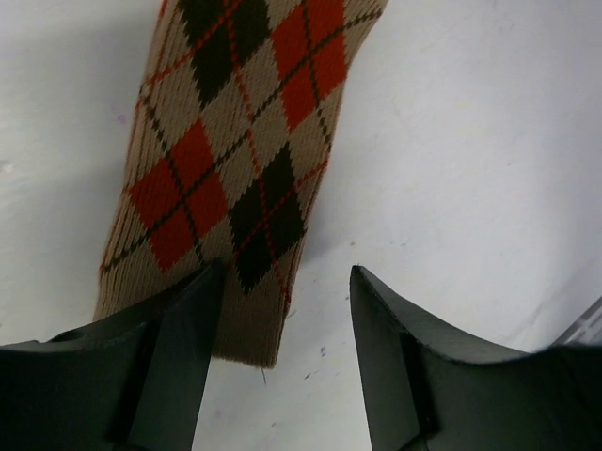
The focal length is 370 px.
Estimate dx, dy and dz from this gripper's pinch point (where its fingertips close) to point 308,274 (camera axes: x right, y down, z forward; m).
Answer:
(0.011, 0.006, 0.035)

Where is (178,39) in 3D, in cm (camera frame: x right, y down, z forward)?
(-4.0, -6.2, 12.1)

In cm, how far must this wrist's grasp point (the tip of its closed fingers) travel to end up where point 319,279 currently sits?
4.4

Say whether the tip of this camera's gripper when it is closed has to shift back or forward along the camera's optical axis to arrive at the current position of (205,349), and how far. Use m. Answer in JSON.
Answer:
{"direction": "back", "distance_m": 0.024}

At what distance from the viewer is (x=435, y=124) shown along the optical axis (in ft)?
0.67

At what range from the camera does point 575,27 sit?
0.25m

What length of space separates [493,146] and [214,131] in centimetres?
18.8

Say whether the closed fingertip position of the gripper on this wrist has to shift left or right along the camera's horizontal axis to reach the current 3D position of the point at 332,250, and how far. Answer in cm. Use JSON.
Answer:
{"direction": "right", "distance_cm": 2.3}

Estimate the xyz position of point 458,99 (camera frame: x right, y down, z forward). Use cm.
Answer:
(9.0, -7.3, 20.7)

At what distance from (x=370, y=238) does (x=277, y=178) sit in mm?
73

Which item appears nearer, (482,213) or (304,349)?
(304,349)

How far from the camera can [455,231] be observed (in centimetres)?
24.0

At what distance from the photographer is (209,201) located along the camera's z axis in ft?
0.46

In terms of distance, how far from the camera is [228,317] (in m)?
0.16

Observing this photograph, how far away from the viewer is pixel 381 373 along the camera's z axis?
92mm

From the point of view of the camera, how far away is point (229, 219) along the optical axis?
145mm

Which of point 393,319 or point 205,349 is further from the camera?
point 205,349

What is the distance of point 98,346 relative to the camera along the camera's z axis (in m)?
0.07

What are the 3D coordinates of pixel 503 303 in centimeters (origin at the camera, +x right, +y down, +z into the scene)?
(17.0, 6.3, 30.3)

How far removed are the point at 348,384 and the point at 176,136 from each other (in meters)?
0.18

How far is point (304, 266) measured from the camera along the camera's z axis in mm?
181

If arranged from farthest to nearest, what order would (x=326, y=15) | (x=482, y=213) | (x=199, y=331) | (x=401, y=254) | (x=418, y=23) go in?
(x=482, y=213)
(x=401, y=254)
(x=418, y=23)
(x=326, y=15)
(x=199, y=331)

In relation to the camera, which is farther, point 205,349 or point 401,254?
point 401,254

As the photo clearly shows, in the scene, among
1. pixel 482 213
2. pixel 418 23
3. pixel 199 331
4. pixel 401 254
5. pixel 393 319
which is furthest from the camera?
pixel 482 213

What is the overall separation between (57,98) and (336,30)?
0.10 metres

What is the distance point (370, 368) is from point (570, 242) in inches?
13.07

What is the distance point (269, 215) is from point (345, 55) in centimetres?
7.3
